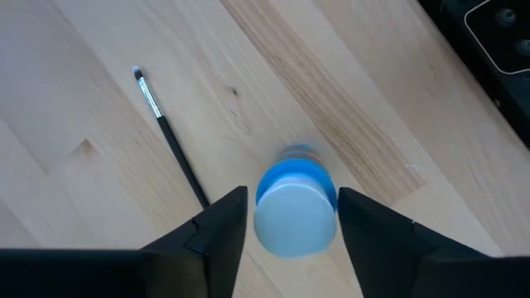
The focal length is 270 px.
A grasp on the white cap at (295, 224) requires a jaw opening of about 1.0 inches.
